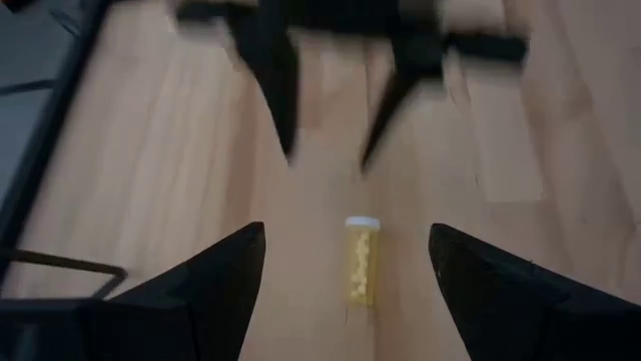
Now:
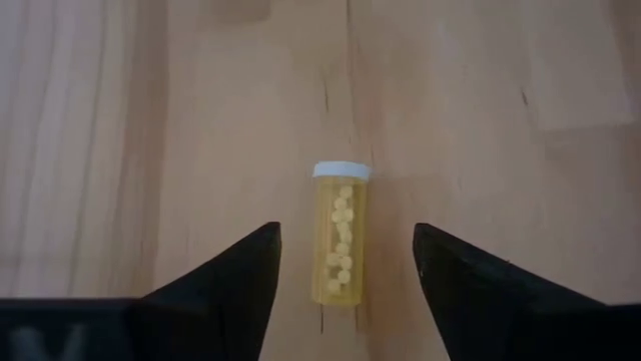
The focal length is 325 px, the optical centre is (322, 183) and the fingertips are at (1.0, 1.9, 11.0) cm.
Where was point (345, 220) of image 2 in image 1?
[363, 253]
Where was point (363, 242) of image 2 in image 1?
[374, 268]
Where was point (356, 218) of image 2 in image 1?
[370, 252]
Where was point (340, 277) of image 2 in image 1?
[359, 289]
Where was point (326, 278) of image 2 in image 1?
[350, 289]
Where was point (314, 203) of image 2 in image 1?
[345, 244]
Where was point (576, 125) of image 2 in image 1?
[511, 200]
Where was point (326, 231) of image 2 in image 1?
[351, 260]
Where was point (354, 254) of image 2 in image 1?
[368, 275]
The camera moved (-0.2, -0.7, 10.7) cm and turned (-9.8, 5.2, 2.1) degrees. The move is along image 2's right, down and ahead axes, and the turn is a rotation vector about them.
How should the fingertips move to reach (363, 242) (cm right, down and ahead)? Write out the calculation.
Match in image 1: (374, 268)
Lens distortion: small
Corrected for the turn = (374, 268) rotated by (9.8, -5.2, -2.1) degrees = (345, 209)
Parallax in y = 209 - 242 = -33 px
Pixels from centre = 209 - 183 = 26 px
Depth = (focal length * move down - pixels from centre * move ahead) / parallax = (325 * (-0.7) - 26 * 10.7) / (-33) = (-227.5 - 278.2) / (-33) = -505.7 / (-33) = 15.3 cm
Right of the camera = (x - centre x) * depth / focal length = (363 - 322) * 15.3 / 325 = 1.9 cm
Down from the camera = (y - centre y) * depth / focal length = (242 - 183) * 15.3 / 325 = 2.8 cm
From the fingertips = (right, down, depth) - fingertips = (1.9, 2.8, 15.3) - (1.0, 1.9, 11.0) = (0.9, 0.9, 4.3) cm
Between the fingers? no
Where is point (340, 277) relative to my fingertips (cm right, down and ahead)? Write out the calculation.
Match in image 1: (359, 289)
Lens distortion: small
Corrected for the turn = (359, 289) rotated by (9.8, -5.2, -2.1) degrees = (331, 229)
Parallax in y = 229 - 277 = -48 px
Pixels from centre = 229 - 183 = 46 px
Depth = (focal length * move down - pixels from centre * move ahead) / parallax = (325 * (-0.7) - 46 * 10.7) / (-48) = (-227.5 - 492.2) / (-48) = -719.7 / (-48) = 15.0 cm
Right of the camera = (x - centre x) * depth / focal length = (340 - 322) * 15.0 / 325 = 0.8 cm
Down from the camera = (y - centre y) * depth / focal length = (277 - 183) * 15.0 / 325 = 4.3 cm
From the fingertips = (right, down, depth) - fingertips = (0.8, 4.3, 15.0) - (1.0, 1.9, 11.0) = (-0.2, 2.4, 4.0) cm
Between the fingers? no
